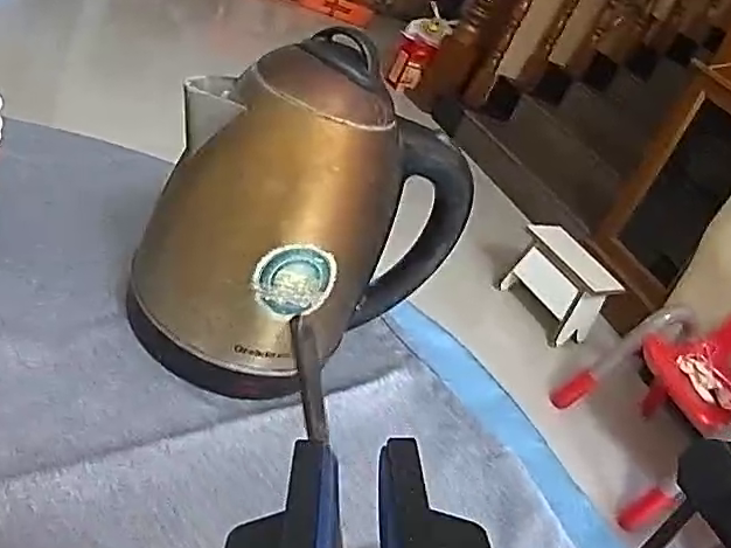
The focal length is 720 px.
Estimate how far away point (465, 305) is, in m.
1.980
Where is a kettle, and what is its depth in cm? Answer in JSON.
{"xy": [303, 223], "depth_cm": 41.3}
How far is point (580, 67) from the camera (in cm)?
334.1
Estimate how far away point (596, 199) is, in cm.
259.0
